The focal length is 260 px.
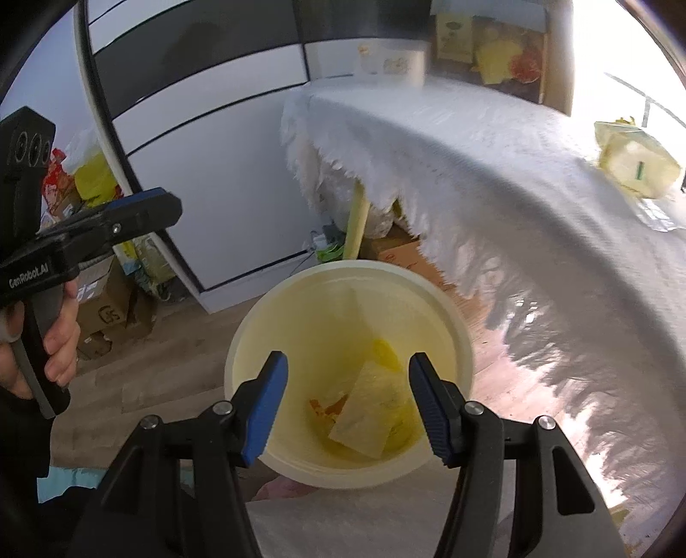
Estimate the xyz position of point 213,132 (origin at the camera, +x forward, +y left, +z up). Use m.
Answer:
(0.552, 0.355, 0.417)

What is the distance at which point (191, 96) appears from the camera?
452 millimetres

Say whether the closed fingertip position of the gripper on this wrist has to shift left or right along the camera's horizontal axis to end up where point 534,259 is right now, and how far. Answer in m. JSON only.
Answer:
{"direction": "right", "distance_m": 0.117}

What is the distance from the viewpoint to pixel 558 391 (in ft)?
0.444

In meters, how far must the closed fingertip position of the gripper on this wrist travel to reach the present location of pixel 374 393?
0.261

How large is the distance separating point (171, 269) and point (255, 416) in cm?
104.6

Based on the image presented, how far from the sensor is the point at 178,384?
2.698 feet

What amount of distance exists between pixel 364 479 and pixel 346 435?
19.0 centimetres

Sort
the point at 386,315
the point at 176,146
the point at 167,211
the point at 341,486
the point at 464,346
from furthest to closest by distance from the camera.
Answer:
the point at 176,146 > the point at 386,315 > the point at 464,346 > the point at 341,486 > the point at 167,211

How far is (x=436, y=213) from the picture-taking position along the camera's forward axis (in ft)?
0.704

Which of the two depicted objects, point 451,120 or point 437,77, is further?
point 437,77

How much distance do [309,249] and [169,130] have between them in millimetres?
654

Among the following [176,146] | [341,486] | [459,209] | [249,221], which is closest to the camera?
[341,486]

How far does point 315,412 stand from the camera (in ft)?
1.181

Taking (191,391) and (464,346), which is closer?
(464,346)

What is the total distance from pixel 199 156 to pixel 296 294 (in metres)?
0.587

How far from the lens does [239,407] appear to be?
77 mm

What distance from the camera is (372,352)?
0.367 m

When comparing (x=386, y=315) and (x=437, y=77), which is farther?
(x=437, y=77)

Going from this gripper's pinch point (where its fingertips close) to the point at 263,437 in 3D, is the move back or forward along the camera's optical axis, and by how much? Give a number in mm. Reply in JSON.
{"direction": "back", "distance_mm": 53}

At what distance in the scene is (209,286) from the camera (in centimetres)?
92.2

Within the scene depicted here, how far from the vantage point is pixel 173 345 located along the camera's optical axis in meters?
0.938

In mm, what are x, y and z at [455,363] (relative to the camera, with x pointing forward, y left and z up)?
(207, -94, -66)

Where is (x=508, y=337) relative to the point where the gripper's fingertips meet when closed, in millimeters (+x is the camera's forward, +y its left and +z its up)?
(46, -126, -2)

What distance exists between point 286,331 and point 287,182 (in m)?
0.600

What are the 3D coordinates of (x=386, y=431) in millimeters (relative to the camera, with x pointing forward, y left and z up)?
(331, -57, -203)

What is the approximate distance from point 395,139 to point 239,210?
0.668 m
